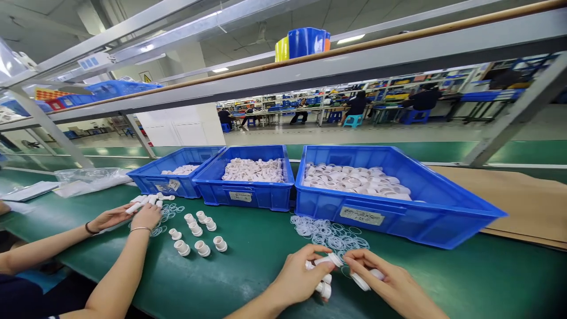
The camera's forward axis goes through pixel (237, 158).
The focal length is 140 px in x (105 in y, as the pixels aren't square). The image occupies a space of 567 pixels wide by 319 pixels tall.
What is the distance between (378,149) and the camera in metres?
0.649

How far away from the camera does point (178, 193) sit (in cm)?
66.6

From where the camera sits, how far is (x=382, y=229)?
388mm

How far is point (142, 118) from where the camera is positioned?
274.8 centimetres

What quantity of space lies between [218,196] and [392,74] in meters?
0.924

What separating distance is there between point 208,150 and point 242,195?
1.947ft

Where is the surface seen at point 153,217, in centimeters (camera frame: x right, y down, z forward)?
(-29.7, 27.7, 49.3)

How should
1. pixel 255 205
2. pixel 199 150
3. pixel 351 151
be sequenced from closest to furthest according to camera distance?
pixel 255 205 < pixel 351 151 < pixel 199 150

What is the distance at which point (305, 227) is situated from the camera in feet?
1.384

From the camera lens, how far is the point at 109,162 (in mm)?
1854

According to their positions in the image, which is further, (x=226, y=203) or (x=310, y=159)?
(x=310, y=159)

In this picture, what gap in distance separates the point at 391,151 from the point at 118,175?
1463mm

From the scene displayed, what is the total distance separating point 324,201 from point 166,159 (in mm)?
875

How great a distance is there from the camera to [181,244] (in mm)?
381

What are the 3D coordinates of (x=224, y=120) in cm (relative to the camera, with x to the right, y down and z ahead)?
(-49.4, -196.9, 541.6)

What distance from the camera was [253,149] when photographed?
0.857m

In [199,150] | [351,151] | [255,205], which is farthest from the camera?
[199,150]

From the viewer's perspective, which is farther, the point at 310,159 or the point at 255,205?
the point at 310,159

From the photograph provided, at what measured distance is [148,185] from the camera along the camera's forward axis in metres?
0.683

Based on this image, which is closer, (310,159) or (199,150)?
(310,159)

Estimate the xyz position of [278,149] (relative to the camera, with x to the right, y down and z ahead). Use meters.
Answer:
(0.254, -0.077, 0.841)

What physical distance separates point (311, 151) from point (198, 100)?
0.762 metres

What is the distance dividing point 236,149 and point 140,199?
618mm
